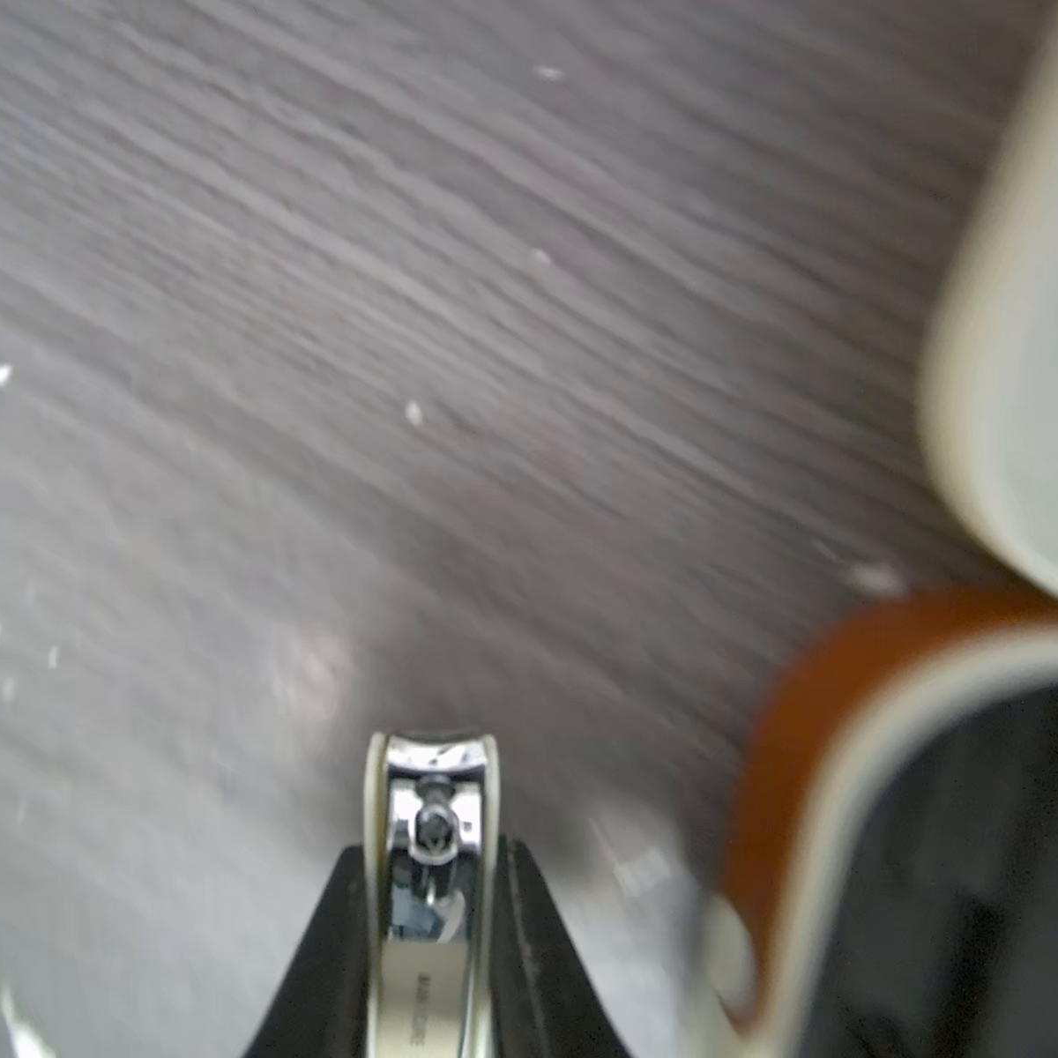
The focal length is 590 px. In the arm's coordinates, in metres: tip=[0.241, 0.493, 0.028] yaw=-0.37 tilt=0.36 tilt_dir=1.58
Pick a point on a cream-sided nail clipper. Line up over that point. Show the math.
Cream-sided nail clipper: pixel (431, 815)
Spot straight below the gripper: (455, 869)
Error right in the image ≈ -0.001 m
Error up in the image ≈ 0.020 m
Image right, in the arm's axes = (cos(yaw), sin(yaw)) = (cos(-0.37), sin(-0.37)) = (0.932, -0.362)
Image up, in the arm's axes = (-sin(yaw), cos(yaw)) = (0.362, 0.932)
Move = error right × image right + error up × image up = -0.001 × (0.932, -0.362) + 0.020 × (0.362, 0.932) = (0.006, 0.019) m
New position = tip + move = (0.241, 0.493) + (0.006, 0.019) = (0.247, 0.512) m
Distance to move = √(0.006² + 0.019²) = 0.01992 m
Lined up to begin with (within 0.02 m)? 0.01992 < 0.02, so yes
